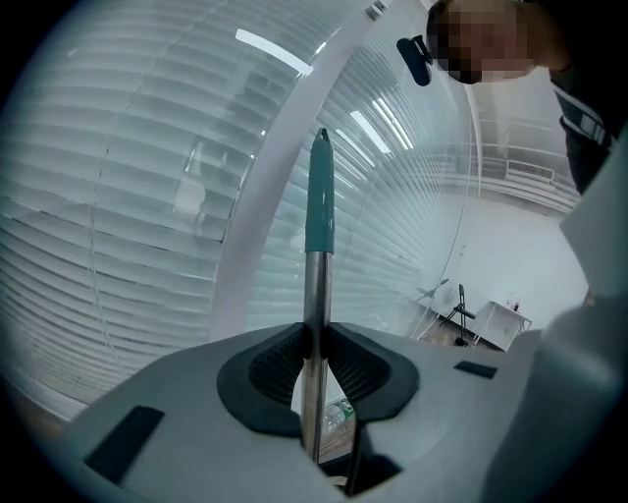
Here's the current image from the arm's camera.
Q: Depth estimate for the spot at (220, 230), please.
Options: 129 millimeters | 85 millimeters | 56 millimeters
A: 129 millimeters
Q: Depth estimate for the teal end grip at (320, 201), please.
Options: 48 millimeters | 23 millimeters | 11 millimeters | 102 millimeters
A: 102 millimeters
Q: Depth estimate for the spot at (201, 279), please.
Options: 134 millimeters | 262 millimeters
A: 134 millimeters
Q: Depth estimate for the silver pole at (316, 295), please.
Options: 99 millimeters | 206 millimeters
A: 99 millimeters
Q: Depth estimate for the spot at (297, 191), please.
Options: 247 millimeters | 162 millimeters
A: 162 millimeters
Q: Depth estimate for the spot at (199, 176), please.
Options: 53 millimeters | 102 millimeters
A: 102 millimeters
